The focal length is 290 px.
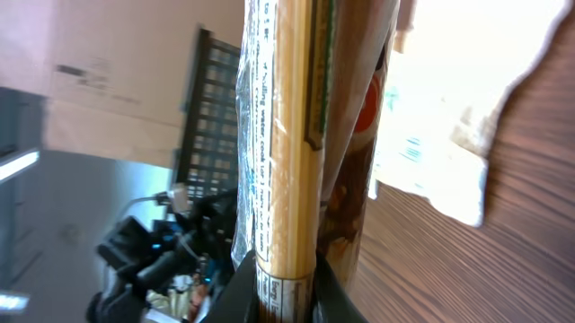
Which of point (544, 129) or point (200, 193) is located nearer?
point (544, 129)

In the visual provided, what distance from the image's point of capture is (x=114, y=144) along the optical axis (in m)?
0.96

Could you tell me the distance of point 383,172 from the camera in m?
0.37

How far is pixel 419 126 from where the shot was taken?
11.88 inches

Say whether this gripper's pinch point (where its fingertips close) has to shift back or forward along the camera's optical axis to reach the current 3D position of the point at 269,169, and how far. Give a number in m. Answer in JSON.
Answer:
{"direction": "back", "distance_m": 0.034}

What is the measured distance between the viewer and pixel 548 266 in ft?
0.64

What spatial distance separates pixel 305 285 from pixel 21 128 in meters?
3.73

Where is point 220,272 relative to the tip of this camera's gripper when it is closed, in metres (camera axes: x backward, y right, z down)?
(-0.429, -0.116, 0.168)

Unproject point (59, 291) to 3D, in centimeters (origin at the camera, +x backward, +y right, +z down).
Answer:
(-320.4, -250.1, 145.6)

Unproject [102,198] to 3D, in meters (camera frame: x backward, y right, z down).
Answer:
(-3.098, -1.951, 0.414)

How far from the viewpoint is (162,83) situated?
3.137ft

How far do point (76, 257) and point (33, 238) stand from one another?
0.45 meters

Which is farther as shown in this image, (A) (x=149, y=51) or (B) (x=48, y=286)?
(B) (x=48, y=286)

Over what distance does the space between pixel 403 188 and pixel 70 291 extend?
4117mm

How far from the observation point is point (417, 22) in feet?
1.10

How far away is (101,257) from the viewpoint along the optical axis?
1.479 ft

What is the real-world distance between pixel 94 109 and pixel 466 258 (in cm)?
105.6

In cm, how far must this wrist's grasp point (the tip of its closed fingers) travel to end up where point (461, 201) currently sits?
21.5

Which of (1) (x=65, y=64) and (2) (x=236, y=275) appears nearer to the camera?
(2) (x=236, y=275)

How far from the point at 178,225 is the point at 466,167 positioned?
415 millimetres

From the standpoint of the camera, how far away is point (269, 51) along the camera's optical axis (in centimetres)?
5.6

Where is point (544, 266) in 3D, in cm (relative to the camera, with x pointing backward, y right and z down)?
(-19.8, 17.8, 7.3)

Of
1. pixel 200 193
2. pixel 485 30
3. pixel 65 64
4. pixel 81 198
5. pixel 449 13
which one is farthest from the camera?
pixel 81 198

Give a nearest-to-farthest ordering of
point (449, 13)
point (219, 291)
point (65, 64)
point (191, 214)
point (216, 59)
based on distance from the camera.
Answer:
point (449, 13), point (191, 214), point (219, 291), point (216, 59), point (65, 64)

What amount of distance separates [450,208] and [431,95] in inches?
4.47

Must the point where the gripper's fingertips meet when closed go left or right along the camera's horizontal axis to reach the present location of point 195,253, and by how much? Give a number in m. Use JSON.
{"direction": "left", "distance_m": 0.146}

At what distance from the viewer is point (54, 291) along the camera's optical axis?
10.464ft
